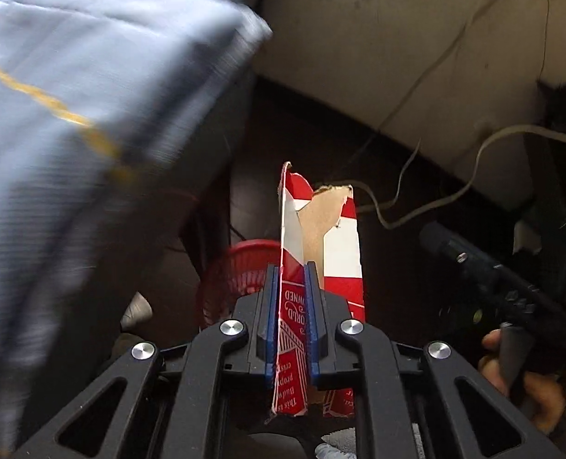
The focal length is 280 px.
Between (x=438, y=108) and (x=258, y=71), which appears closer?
(x=438, y=108)

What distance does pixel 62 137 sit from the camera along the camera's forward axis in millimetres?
80

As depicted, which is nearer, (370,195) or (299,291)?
(299,291)

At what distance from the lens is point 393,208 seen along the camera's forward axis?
104.8 centimetres

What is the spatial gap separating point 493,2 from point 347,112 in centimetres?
71.3

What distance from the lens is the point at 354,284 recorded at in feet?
0.386

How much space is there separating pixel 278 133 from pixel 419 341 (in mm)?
958

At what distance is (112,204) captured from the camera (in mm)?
96

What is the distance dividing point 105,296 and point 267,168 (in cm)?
94.4

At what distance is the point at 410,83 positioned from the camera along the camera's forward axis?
79.9 centimetres

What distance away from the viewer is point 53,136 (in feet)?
0.259

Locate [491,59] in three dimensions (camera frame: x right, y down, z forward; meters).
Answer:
(0.642, -0.501, 0.573)

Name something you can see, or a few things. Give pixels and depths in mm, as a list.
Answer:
- torn red-and-white cardboard carton (325, 228): 135 mm

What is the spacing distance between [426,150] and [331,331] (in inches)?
44.62

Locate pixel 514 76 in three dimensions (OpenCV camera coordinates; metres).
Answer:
(0.731, -0.459, 0.567)

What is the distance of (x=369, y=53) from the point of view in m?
0.777

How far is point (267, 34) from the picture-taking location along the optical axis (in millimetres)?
154

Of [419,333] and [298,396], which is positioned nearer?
[298,396]
